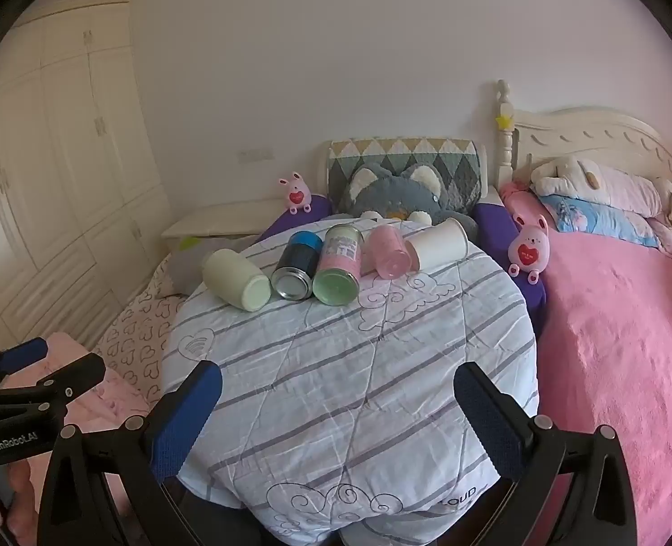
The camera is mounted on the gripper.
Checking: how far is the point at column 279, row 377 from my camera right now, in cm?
30.6 cm
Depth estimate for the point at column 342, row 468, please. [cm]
20.7 cm
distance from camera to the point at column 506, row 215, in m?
0.863 m
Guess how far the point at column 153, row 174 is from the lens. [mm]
1715 mm
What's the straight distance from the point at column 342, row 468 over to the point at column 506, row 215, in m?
0.979 m
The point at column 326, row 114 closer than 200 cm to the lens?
yes
